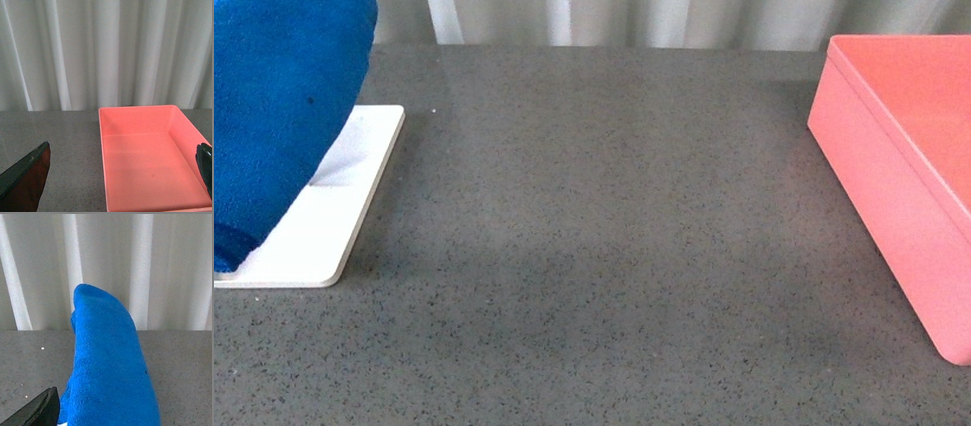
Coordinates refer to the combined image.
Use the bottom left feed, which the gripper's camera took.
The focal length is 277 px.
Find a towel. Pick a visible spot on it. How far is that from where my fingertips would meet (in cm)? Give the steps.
Where the fingertips would meet: pixel (167, 399), depth: about 10.2 cm
Towel: pixel (109, 392), depth: about 32.2 cm
Ahead = object depth - fingertip depth = 32.2 - 10.2 = 22.0 cm
Right of the fingertips: about -4.8 cm
Down from the fingertips: about 3.8 cm
Straight-line distance = sqrt(ahead^2 + right^2 + down^2) = sqrt(22.0^2 + (-4.8)^2 + 3.8^2) = 22.8 cm
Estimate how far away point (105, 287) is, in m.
0.664
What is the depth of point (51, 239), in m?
0.616
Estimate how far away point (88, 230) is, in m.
0.568
